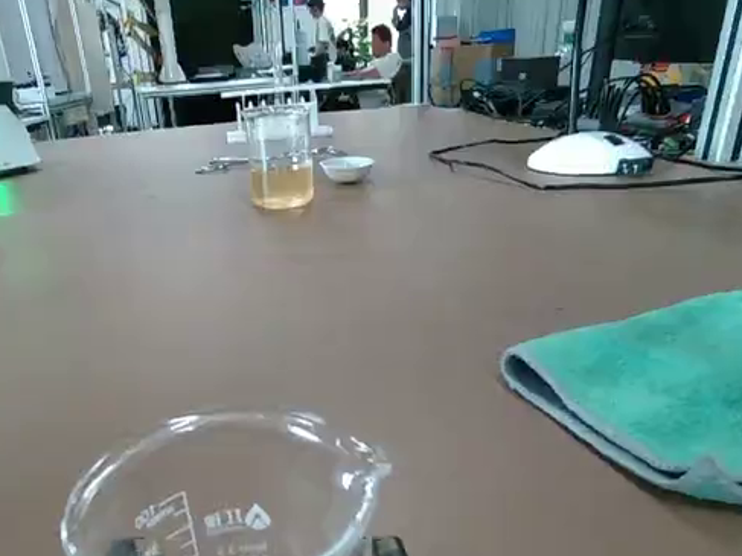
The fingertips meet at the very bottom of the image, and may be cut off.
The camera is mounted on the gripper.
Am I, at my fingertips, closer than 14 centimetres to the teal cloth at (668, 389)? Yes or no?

no

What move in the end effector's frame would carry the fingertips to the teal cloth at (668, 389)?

right by 16.3 centimetres, up by 2.8 centimetres, forward by 8.7 centimetres

